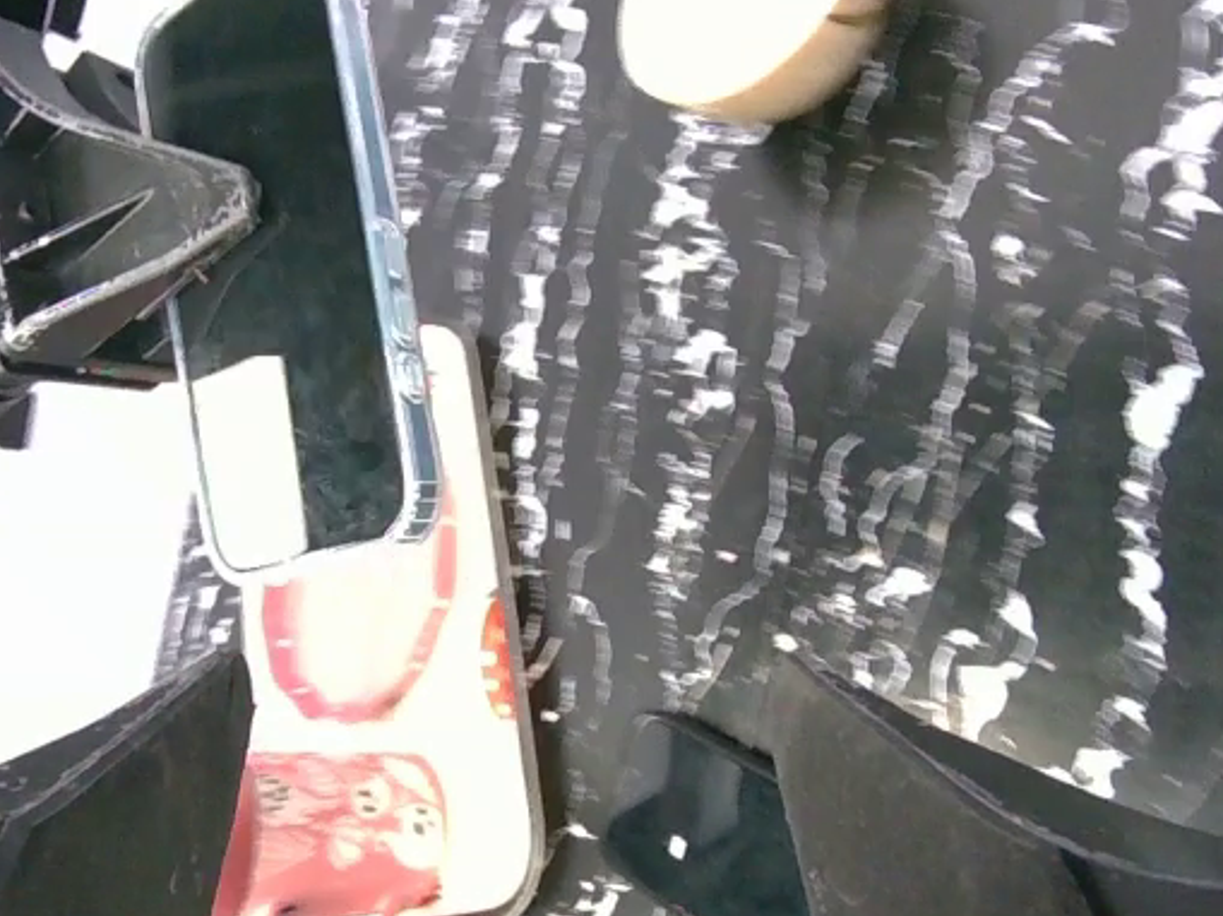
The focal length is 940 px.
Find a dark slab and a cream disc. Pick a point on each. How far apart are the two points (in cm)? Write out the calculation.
Dark slab: pixel (702, 835), depth ≈ 38.7 cm
Cream disc: pixel (750, 20), depth ≈ 38.0 cm
Offset across the image ≈ 33.4 cm
Depth offset = 38.7 - 38.0 = 0.7 cm
Total distance = √(offset across the image² + depth offset²) = √(33.4² + 0.7²) = 33.4 cm
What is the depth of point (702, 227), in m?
0.458
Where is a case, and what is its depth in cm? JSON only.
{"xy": [282, 229], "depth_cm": 21.6}
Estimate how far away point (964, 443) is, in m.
0.349
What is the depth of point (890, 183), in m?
0.389
